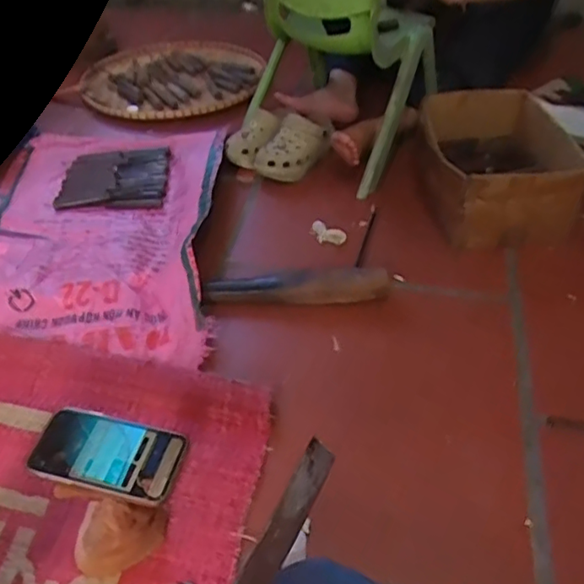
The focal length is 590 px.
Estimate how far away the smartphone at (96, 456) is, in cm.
59.1
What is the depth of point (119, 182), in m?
1.230
